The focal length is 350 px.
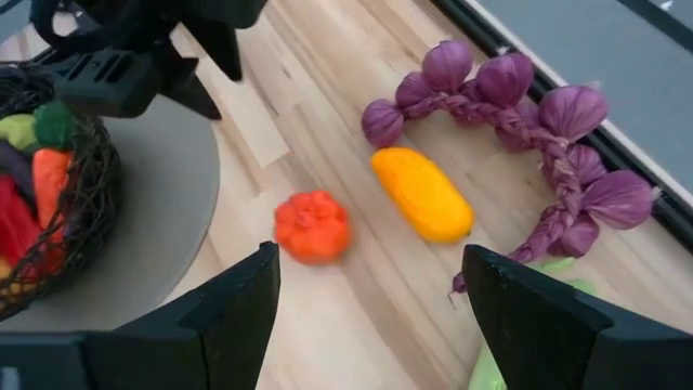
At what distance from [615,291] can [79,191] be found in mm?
528

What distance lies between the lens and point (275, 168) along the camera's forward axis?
0.420 meters

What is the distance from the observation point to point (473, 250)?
101mm

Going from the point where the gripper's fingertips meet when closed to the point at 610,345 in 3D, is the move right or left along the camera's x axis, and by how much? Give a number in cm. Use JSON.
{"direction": "right", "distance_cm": 3.2}

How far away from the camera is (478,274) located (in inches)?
3.80

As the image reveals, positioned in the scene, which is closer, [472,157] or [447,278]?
[447,278]

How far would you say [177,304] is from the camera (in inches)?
2.61

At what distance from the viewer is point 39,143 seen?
38.5 centimetres

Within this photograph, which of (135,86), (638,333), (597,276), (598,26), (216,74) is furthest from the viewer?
(216,74)

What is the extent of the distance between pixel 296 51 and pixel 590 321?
1.547ft

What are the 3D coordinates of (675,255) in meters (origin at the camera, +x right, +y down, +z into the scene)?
(0.302, 0.052, 0.314)

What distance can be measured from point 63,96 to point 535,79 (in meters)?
0.410

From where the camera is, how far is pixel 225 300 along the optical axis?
6.8cm

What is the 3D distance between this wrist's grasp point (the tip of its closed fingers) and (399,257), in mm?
260

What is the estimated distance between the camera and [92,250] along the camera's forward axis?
397 mm

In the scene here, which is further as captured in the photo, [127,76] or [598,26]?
[598,26]

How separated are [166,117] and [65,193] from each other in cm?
17.2

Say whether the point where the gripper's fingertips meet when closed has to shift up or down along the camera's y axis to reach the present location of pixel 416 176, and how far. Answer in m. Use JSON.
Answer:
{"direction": "up", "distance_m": 0.039}

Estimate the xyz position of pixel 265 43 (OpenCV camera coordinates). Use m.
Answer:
(-0.105, -0.211, 0.480)

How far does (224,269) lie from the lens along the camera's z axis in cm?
39.5

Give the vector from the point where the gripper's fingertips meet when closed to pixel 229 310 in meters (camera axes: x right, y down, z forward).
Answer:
(-0.032, 0.003, -0.043)

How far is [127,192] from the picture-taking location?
450 millimetres

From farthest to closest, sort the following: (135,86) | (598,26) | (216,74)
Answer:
(216,74) → (598,26) → (135,86)

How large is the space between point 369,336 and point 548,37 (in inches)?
15.10

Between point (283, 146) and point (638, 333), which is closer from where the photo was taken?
point (638, 333)

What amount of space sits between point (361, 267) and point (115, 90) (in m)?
0.263

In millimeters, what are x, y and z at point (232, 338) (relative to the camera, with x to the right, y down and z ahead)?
(-22, 28, 69)
